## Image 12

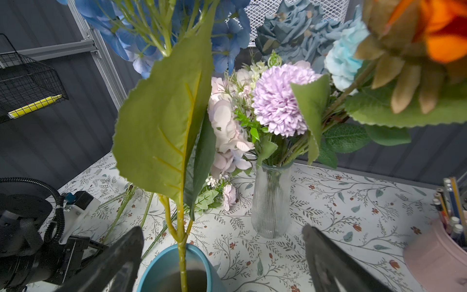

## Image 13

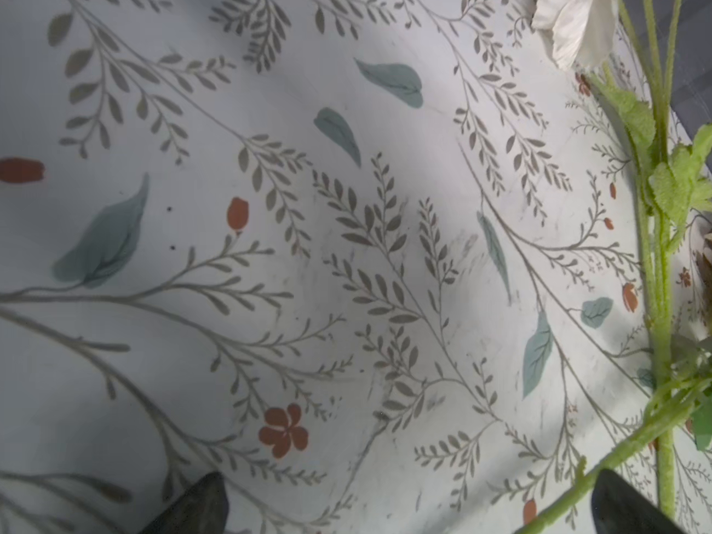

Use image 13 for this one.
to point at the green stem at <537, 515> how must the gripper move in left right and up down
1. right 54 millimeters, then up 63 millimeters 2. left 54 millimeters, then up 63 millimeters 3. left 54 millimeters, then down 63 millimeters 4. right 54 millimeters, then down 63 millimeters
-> 4.
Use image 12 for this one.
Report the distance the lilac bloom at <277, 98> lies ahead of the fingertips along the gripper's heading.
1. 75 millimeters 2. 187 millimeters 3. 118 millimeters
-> 1.
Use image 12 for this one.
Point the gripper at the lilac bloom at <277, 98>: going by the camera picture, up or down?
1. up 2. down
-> 1.
